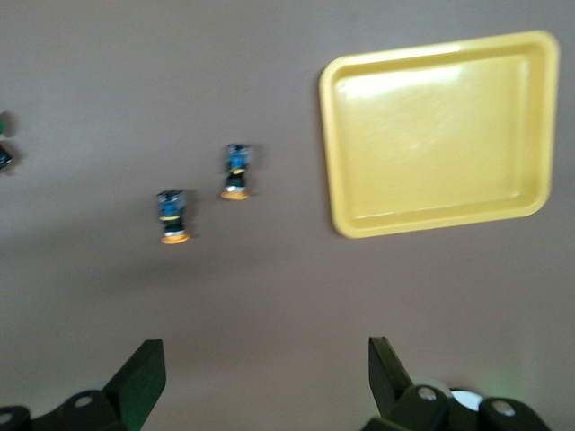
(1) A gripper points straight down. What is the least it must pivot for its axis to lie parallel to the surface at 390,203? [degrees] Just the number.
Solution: 89
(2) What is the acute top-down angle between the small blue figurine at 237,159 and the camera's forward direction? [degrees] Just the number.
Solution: 6
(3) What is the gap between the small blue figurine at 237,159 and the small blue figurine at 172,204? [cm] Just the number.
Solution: 5.7
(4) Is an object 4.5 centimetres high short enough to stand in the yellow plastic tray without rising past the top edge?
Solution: no
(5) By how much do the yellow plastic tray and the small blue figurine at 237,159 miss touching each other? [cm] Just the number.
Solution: 11.0
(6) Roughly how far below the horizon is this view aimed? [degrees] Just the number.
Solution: 75
